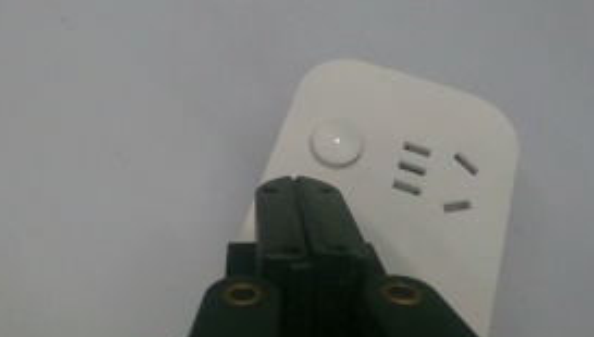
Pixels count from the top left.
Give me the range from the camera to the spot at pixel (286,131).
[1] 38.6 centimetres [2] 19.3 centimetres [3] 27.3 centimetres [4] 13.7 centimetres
4
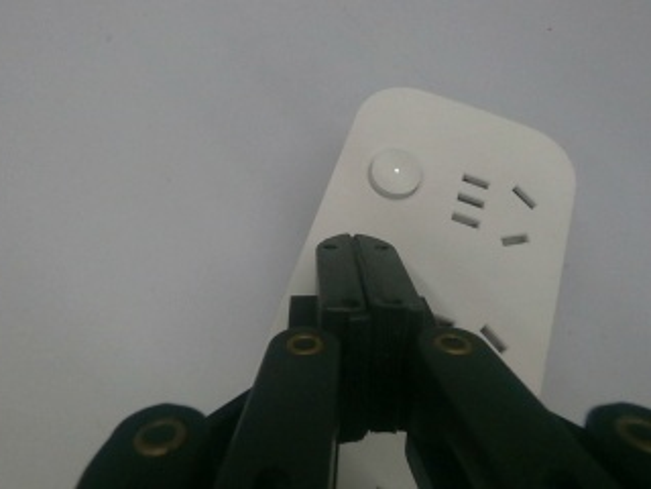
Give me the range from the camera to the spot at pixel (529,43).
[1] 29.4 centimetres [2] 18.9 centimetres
2
